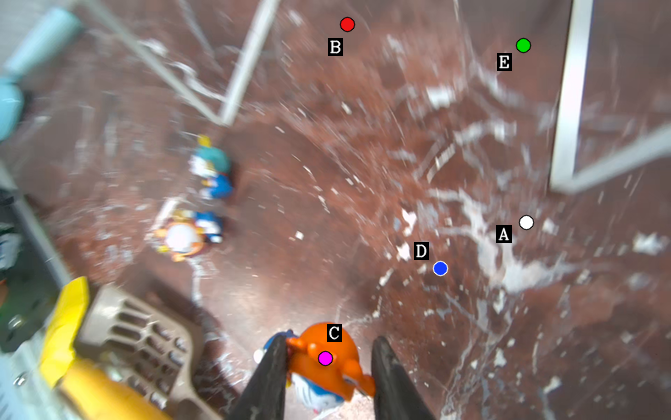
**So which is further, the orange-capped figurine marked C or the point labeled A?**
point labeled A

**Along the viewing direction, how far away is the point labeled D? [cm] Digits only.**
16.7

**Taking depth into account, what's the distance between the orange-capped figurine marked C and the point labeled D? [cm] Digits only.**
11.7

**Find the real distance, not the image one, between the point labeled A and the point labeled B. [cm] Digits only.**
22.7

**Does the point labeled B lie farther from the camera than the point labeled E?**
Yes

